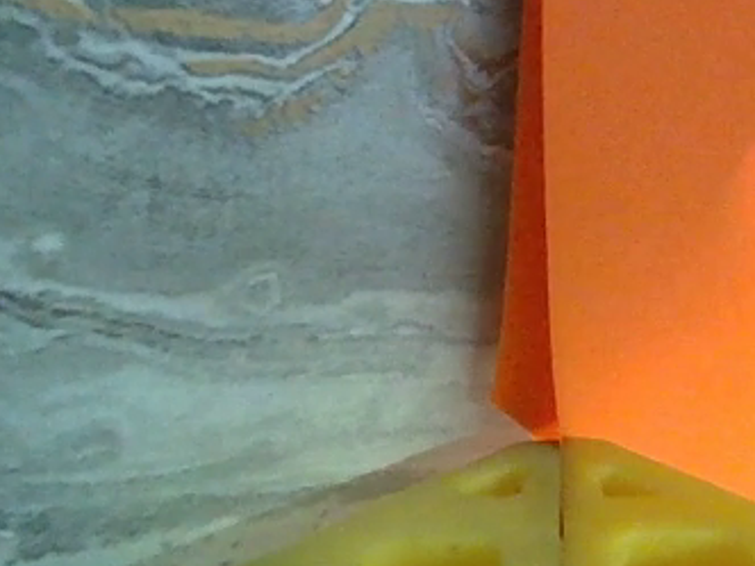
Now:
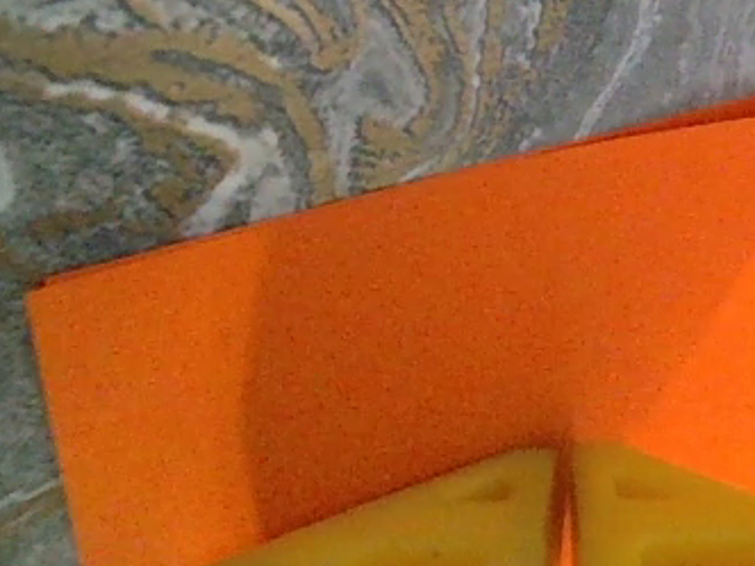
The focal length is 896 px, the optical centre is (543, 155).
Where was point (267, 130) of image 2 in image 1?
out of view
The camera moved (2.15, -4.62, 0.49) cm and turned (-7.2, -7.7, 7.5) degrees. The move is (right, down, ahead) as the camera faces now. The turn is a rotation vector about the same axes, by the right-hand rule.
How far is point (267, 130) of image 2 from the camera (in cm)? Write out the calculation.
Match in image 1: out of view, so can't triangulate
Depth: about 6.2 cm
